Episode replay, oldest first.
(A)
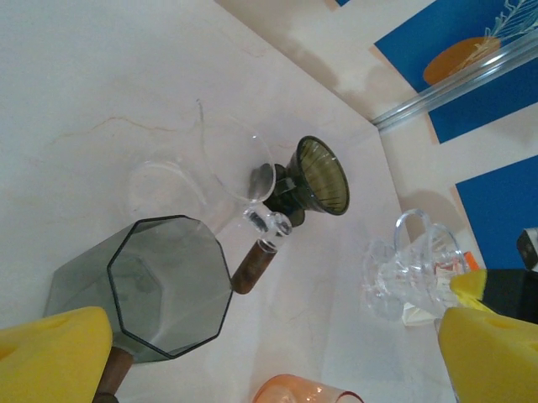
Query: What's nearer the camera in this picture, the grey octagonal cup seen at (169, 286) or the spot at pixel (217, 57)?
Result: Going with the grey octagonal cup seen at (169, 286).
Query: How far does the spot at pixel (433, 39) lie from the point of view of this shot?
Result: That's 68.0 cm.
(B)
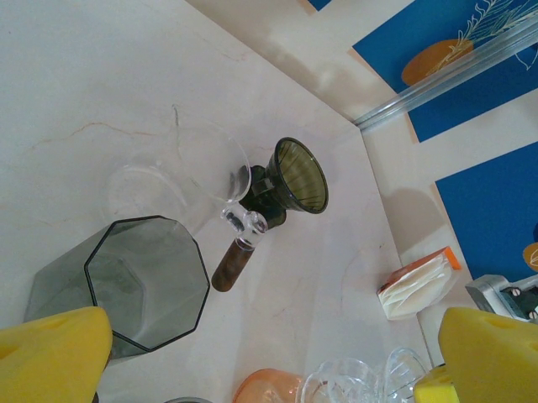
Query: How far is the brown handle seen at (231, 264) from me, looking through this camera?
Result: The camera is 29.4 cm from the brown handle seen at (231, 264).
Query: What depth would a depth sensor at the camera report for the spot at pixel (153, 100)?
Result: Its depth is about 38.7 cm.
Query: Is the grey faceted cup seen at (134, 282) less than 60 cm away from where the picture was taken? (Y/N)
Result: Y
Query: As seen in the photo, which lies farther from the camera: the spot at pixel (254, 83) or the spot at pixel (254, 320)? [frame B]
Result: The spot at pixel (254, 83) is the farther one.
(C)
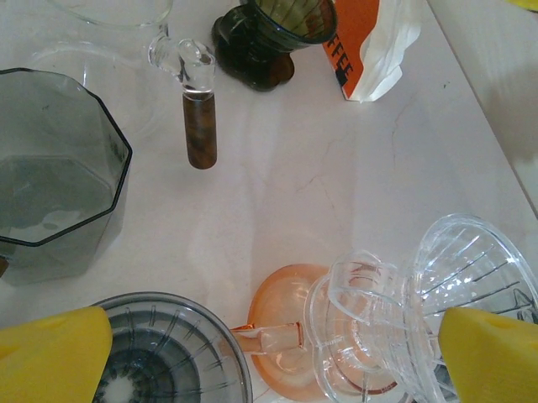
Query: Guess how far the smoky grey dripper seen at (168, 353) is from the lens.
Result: Around 18.5 cm.
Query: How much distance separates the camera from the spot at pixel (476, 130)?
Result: Its depth is about 56.8 cm.
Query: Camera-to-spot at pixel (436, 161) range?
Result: Depth: 47.3 cm.
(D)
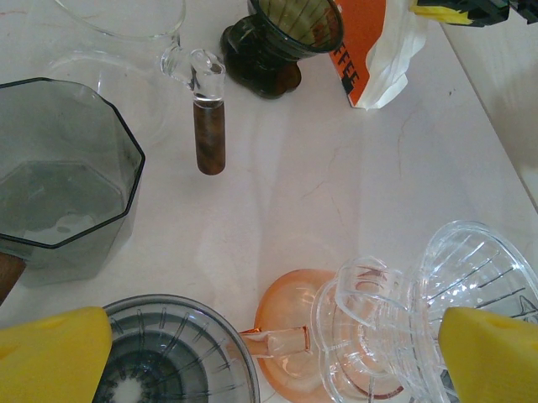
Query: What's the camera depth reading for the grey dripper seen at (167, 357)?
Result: Maybe 19.2 cm.
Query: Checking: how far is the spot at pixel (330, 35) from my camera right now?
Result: Roughly 32.2 cm.
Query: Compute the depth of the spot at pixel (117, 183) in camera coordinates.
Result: Somewhere near 24.9 cm.
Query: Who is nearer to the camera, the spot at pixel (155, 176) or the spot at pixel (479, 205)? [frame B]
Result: The closer one is the spot at pixel (155, 176).
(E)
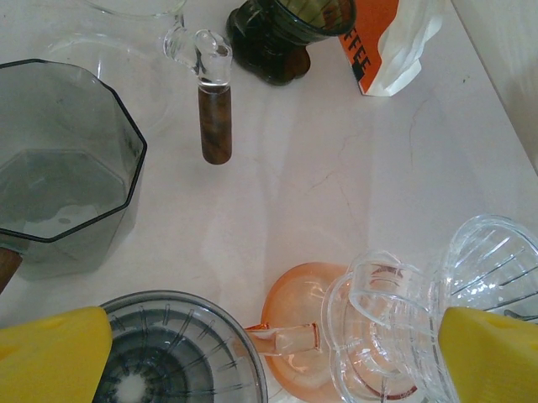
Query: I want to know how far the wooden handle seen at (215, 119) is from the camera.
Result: About 21.2 cm.
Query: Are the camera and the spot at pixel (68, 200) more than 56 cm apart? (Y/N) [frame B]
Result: N
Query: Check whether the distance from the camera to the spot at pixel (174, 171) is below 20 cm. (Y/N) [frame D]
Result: N
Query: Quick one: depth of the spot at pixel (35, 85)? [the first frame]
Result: Approximately 26.7 cm.
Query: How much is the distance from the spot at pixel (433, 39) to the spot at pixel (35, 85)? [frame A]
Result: Roughly 71.6 cm.
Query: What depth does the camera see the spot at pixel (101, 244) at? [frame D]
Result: I'd say 17.4 cm.
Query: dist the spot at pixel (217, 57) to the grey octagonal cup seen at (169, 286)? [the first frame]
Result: ~33.3 cm
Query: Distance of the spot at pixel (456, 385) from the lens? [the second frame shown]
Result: 8.7 cm.
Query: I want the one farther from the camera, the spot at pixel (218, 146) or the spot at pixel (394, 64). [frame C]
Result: That's the spot at pixel (394, 64).
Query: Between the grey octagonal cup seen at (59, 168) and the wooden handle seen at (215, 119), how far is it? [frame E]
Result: They're about 11.4 cm apart.
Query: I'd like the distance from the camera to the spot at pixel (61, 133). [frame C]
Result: It's 20.7 cm away.
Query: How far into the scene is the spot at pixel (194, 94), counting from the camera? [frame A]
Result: It's 40.7 cm away.
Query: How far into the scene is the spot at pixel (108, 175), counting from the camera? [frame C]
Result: About 24.2 cm.
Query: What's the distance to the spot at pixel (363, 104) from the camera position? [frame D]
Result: It's about 42.4 cm away.
